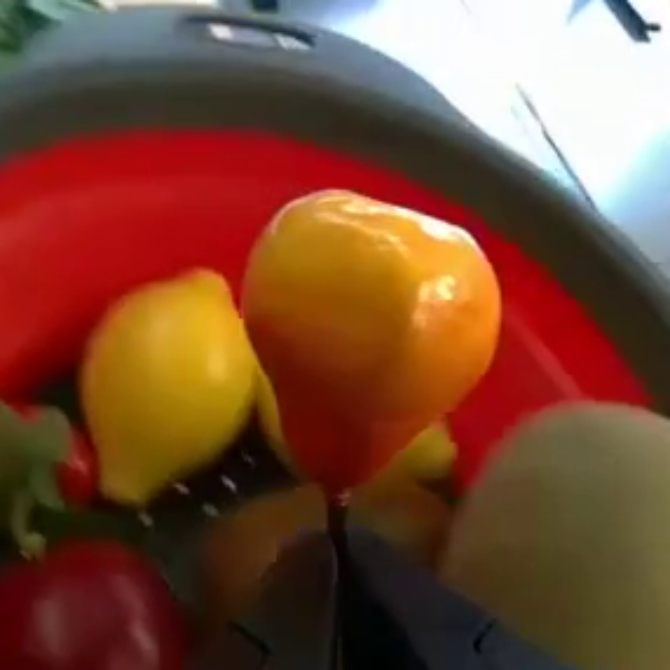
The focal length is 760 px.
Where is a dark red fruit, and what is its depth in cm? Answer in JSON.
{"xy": [66, 636], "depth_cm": 13.9}
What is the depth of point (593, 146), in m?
2.09
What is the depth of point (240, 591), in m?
0.16
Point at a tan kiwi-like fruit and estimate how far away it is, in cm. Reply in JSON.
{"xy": [598, 549], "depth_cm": 12.9}
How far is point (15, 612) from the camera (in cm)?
14.2
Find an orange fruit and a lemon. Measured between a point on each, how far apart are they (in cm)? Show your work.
Orange fruit: pixel (368, 282), depth ≈ 8.8 cm
Lemon: pixel (167, 366), depth ≈ 17.9 cm
Difference in the image plane ≈ 3.6 cm
Depth difference = 17.9 - 8.8 = 9.1 cm
Distance = √(difference in the image plane² + depth difference²) = √(3.6² + 9.1²) = 9.8 cm
